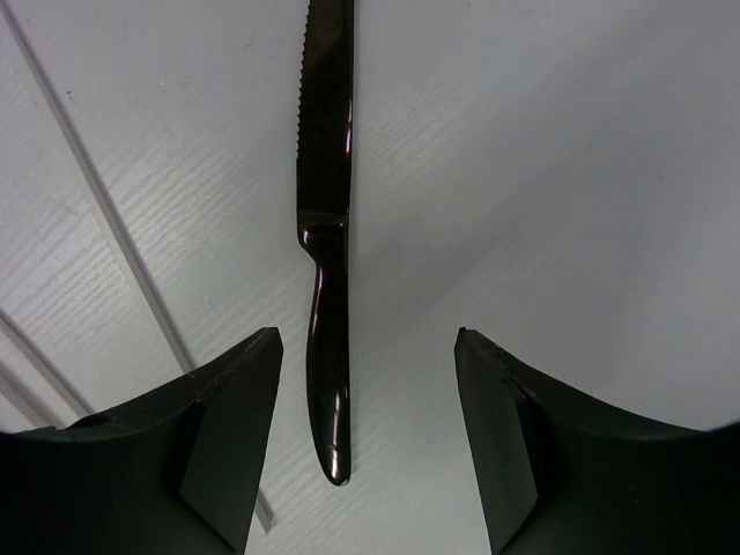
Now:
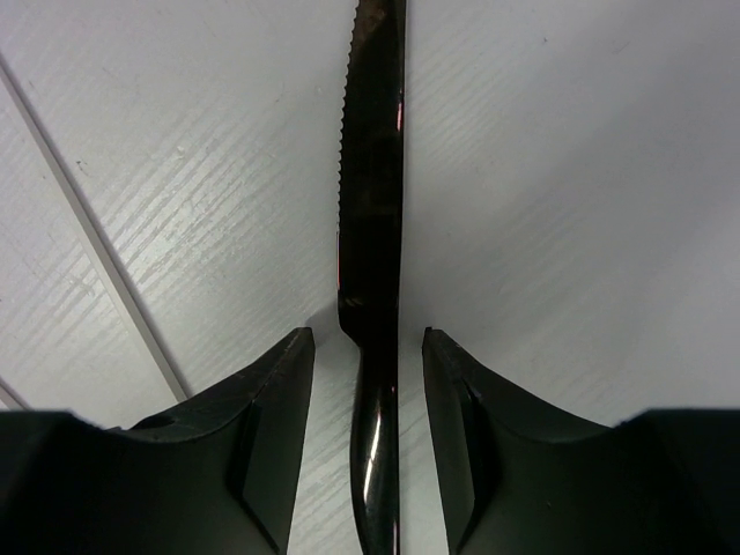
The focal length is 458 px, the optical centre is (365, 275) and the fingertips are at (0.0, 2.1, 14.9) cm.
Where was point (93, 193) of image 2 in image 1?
[82, 123]
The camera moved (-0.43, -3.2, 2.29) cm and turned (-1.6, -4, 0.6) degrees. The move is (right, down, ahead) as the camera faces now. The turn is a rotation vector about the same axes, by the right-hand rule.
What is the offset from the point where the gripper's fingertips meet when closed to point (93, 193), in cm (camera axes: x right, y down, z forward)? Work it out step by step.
Same point in image 1: (82, 123)
Lens distortion: small
With the camera's turn undone = (82, 123) rotated by (1.6, 4, -0.6) degrees = (120, 118)
Disparity in y = 118 − 193 = -75 px
Pixels from centre = 118 − 275 = -157 px
Depth = (focal length × move down − pixels from centre × move ahead) ÷ disparity = (458 × (-3.2) − (-157) × 2.29) ÷ (-75) = (-1465.6 − (-359.53)) ÷ (-75) = -1106.07 ÷ (-75) = 14.7 cm
Right of the camera = (x − centre x) × depth ÷ focal length = (93 − 365) × 14.7 ÷ 458 = -8.7 cm
Down from the camera = (y − centre y) × depth ÷ focal length = (193 − 275) × 14.7 ÷ 458 = -2.6 cm
From the fingertips = (right, down, depth) − fingertips = (-8.7, -2.6, 14.7) − (0.0, 2.1, 14.9) = (-8.7, -4.7, -0.2) cm
Would closing now pinch that exact spot? no
